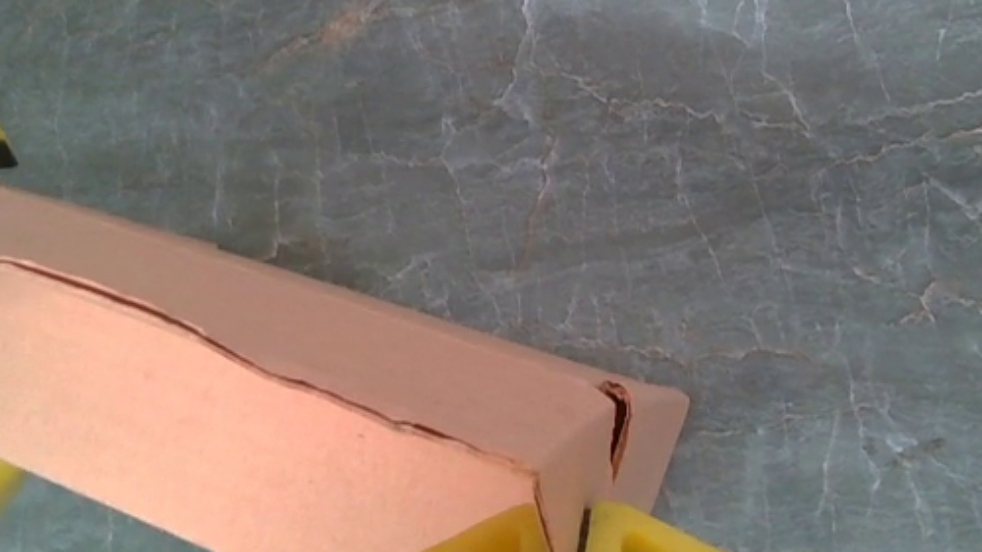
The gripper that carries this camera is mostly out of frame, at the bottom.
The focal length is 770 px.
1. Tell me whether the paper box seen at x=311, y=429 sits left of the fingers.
yes
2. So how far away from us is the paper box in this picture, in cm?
11.0
